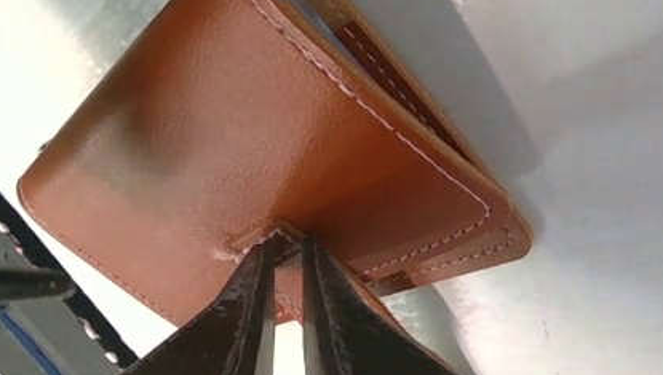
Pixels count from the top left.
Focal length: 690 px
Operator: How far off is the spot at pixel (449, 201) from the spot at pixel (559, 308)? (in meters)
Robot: Roughly 0.038 m.
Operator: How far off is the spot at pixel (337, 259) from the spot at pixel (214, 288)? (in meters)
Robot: Roughly 0.037 m.
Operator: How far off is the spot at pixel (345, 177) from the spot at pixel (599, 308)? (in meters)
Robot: Roughly 0.057 m.
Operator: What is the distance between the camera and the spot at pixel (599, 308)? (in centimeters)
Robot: That's 13.8 cm.
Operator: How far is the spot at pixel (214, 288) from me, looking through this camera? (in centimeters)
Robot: It's 16.4 cm away.
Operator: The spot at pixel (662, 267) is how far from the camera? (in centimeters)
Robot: Close to 12.6 cm.
